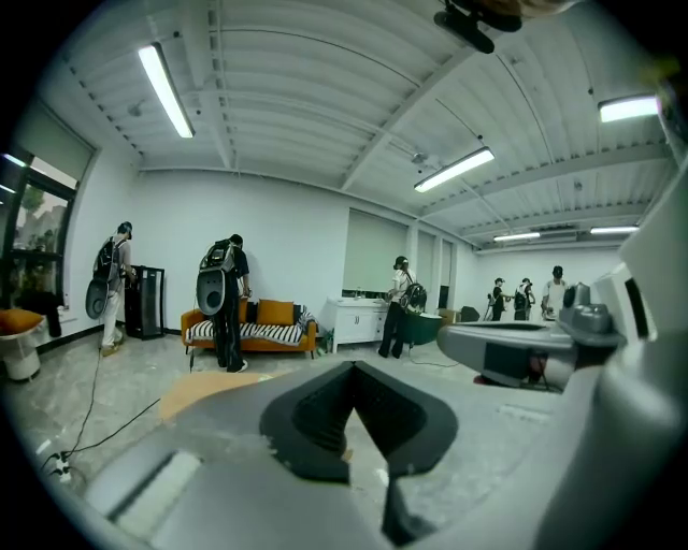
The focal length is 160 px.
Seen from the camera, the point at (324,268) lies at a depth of 2.6 m.
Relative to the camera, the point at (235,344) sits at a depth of 1.4 m.
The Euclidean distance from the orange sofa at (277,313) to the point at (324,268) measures 1.0 m.
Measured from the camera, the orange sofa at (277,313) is 2.1 m away.
